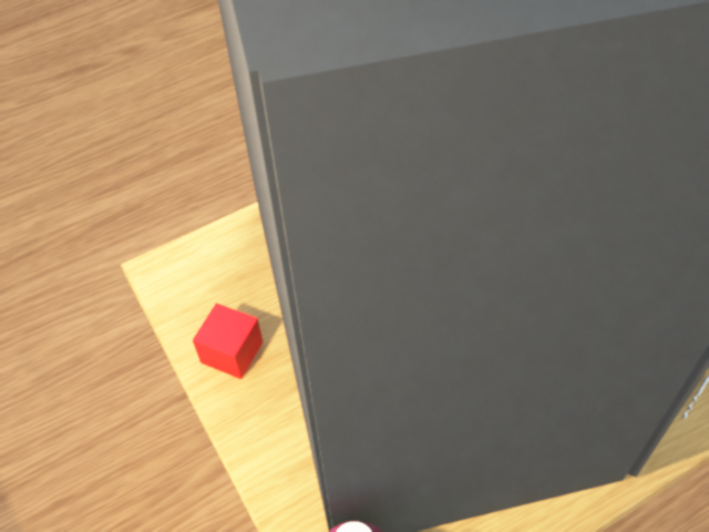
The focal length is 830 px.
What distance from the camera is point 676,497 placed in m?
1.642

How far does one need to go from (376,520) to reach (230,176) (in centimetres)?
157.2

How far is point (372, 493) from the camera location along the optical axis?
0.643 m

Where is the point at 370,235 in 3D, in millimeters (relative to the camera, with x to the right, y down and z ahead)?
(7, -14, 378)

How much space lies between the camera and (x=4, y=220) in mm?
2104

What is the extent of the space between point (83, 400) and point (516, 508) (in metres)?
1.281

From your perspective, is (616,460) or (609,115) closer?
(609,115)

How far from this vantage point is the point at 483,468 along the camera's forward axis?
65.5 centimetres

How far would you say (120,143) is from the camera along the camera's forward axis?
88.45 inches

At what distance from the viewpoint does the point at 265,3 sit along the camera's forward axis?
1.043 feet

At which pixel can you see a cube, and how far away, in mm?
[228, 340], 812 mm

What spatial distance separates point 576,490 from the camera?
0.758 m

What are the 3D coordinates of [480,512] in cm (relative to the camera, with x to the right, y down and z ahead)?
(11.2, 22.0, 74.4)

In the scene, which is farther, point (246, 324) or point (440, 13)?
point (246, 324)

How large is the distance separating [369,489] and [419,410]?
124 millimetres

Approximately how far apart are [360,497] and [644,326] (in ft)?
0.844

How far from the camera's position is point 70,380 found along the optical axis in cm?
183.3

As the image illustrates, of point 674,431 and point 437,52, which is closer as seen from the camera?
point 437,52
